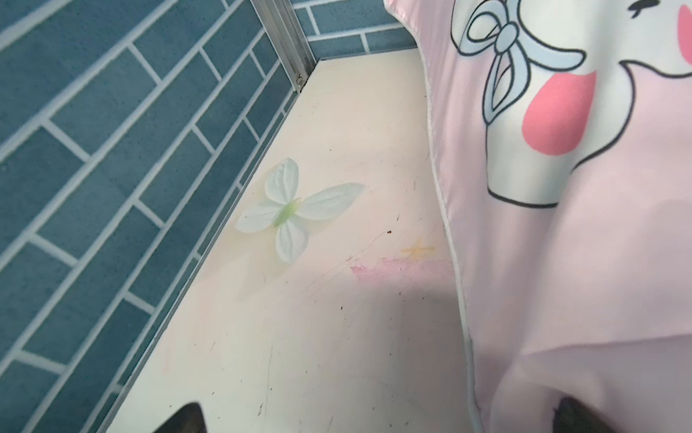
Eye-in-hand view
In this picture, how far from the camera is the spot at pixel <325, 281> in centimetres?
27.6 cm

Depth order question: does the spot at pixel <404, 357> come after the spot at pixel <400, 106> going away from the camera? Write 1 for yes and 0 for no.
0

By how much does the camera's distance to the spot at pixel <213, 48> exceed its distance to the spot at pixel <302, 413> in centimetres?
17.3 cm

